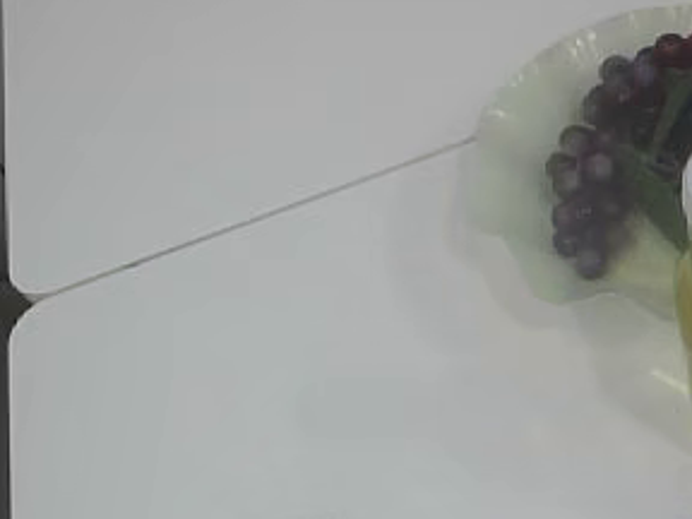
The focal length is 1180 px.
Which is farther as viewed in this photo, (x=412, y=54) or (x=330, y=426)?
(x=412, y=54)

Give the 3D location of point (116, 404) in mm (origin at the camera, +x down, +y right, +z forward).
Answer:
(87, -135, 721)

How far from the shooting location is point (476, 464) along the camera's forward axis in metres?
0.616

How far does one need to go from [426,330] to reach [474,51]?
21.9cm

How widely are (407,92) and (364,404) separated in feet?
0.771

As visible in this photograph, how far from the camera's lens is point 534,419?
2.033ft

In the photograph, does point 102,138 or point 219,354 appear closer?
point 219,354

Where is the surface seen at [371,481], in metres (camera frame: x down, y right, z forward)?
(0.119, 0.013, 0.632)

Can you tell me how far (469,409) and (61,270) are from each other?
31.0 centimetres

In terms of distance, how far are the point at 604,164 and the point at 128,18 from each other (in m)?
0.435

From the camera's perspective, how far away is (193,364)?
2.360 ft

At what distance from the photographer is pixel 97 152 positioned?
85.8cm

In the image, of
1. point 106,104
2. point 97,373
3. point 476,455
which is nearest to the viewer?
point 476,455

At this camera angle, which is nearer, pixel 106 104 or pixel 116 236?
pixel 116 236

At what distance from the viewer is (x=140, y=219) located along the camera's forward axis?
2.640 ft

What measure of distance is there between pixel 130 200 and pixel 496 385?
307mm

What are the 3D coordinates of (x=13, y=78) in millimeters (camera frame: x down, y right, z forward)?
(-136, -248, 936)

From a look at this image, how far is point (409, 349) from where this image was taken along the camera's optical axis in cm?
67.2

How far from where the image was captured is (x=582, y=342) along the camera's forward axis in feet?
2.089

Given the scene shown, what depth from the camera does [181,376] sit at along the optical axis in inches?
28.25

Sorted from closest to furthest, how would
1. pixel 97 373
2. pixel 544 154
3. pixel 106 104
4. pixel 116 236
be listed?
pixel 544 154 < pixel 97 373 < pixel 116 236 < pixel 106 104

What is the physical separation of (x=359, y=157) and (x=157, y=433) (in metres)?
0.217

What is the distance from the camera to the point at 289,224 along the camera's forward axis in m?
0.760
